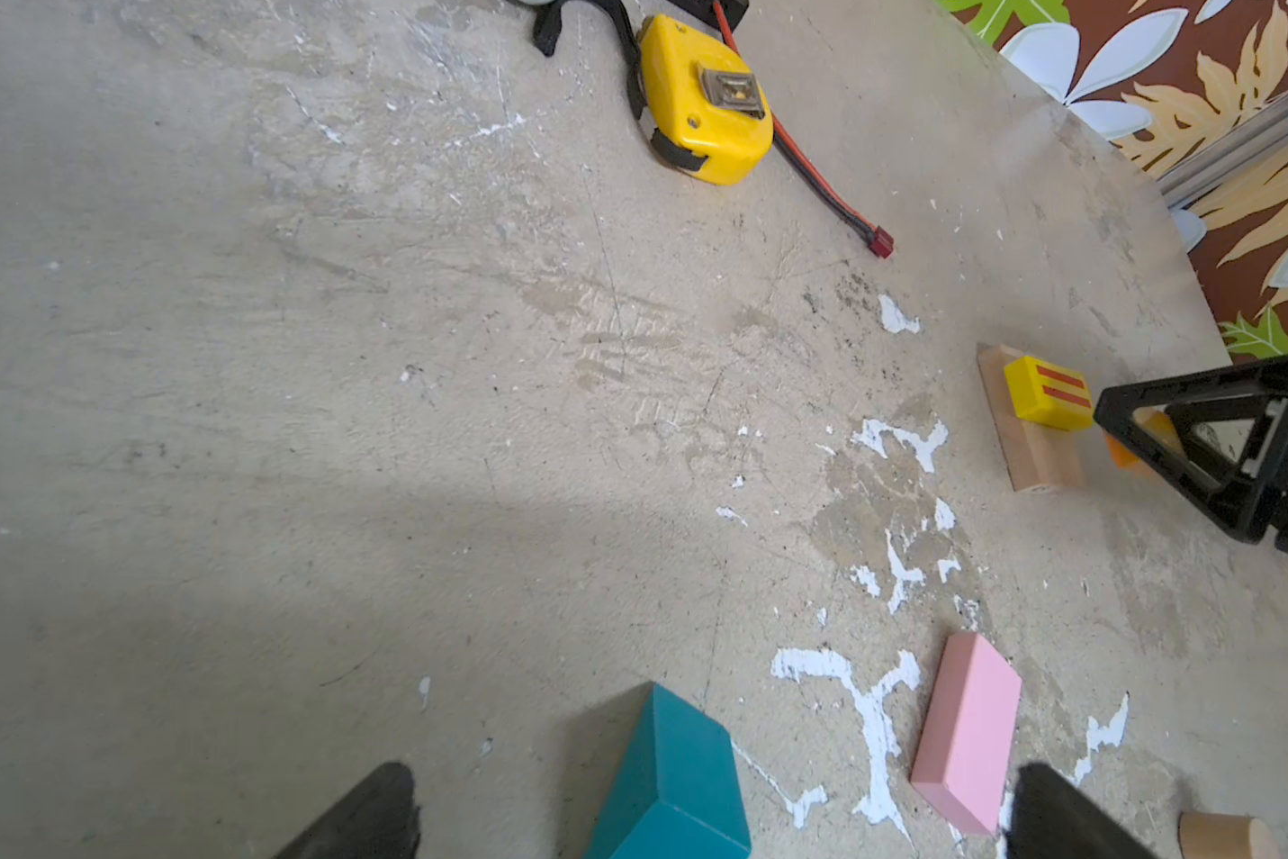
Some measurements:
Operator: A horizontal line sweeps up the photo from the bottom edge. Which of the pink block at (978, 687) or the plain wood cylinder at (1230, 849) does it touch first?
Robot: the plain wood cylinder
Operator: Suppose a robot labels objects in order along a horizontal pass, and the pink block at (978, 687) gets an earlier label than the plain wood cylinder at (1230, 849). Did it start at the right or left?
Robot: left
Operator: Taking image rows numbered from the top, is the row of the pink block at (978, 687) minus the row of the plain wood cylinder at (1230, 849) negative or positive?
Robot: negative
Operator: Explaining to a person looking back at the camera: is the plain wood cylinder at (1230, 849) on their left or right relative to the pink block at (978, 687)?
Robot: left
